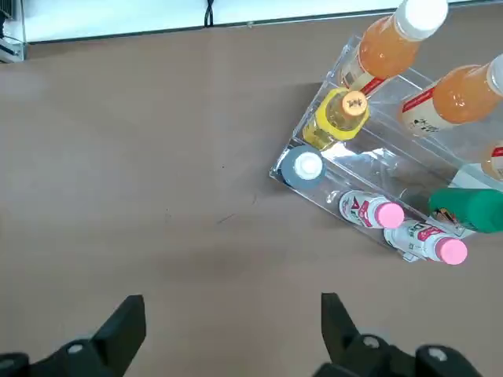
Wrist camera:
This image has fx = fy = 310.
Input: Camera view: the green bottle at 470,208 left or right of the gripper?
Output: Right.
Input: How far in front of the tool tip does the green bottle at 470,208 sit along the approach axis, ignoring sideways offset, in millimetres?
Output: 284 mm.
